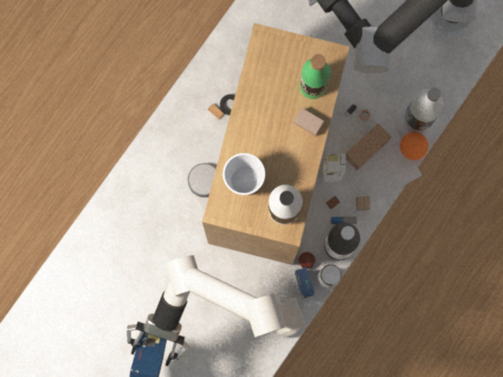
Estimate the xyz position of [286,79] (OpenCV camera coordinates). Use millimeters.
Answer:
(77, -241, 2948)

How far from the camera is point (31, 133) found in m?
4.051

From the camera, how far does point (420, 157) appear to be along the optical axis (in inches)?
132.27

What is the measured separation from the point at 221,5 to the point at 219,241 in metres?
1.119

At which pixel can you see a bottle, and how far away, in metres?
(342, 241), 3.135 metres

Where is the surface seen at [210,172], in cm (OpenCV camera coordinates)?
(-10.4, -4.1, 336.0)

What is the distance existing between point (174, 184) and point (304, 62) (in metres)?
0.602

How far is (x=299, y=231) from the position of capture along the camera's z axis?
9.513 feet

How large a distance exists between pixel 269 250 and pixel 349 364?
0.920 meters

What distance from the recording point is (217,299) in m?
2.819

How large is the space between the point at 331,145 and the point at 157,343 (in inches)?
27.94

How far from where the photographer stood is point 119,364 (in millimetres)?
3326

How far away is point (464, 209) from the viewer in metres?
4.023

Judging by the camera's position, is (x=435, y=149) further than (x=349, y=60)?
Yes

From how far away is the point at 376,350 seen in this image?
396.1cm

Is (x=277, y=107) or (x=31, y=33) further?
(x=31, y=33)

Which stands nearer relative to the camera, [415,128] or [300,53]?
[300,53]

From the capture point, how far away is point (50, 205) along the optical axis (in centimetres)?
402.0
